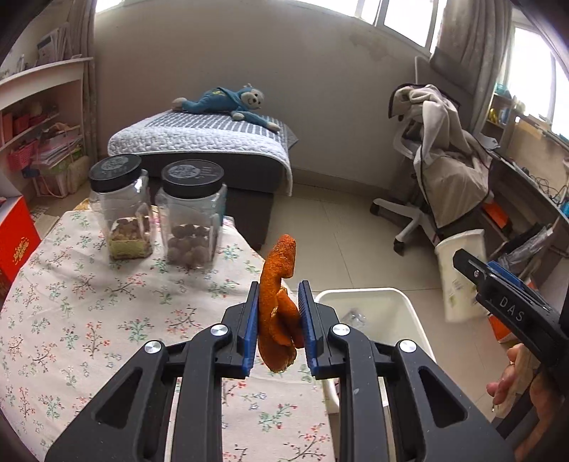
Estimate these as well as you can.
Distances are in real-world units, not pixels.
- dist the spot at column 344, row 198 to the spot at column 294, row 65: 81.1 cm
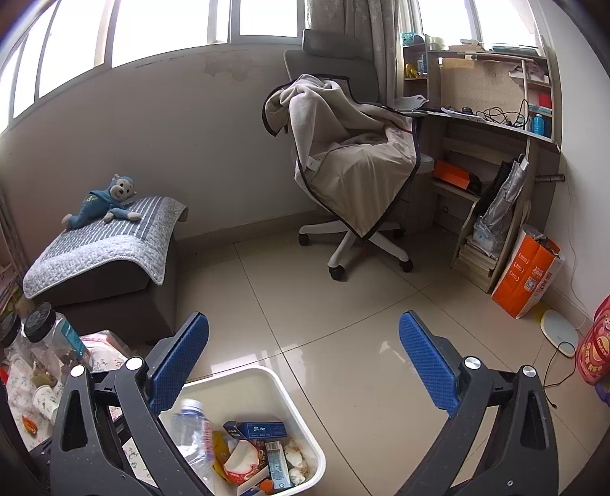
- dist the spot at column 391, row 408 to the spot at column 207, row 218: 114.1 cm
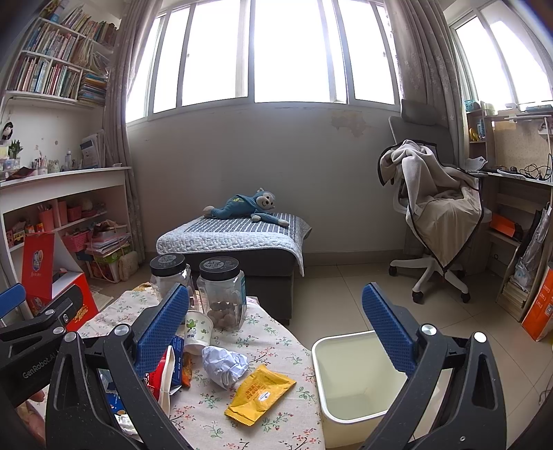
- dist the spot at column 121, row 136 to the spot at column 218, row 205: 87.8 cm
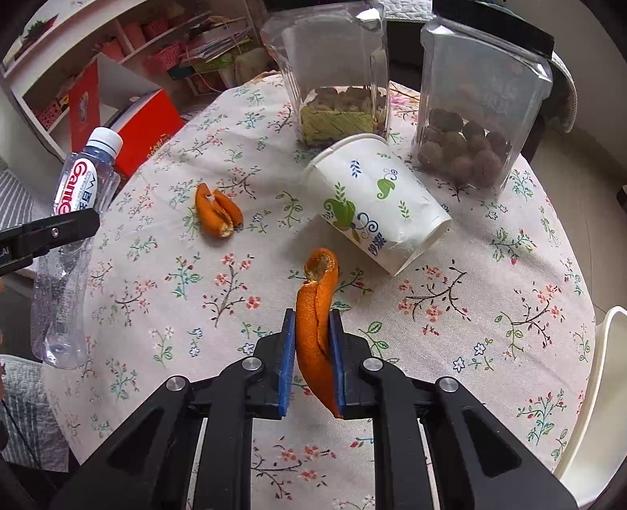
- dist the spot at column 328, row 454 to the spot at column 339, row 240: 15.0 cm
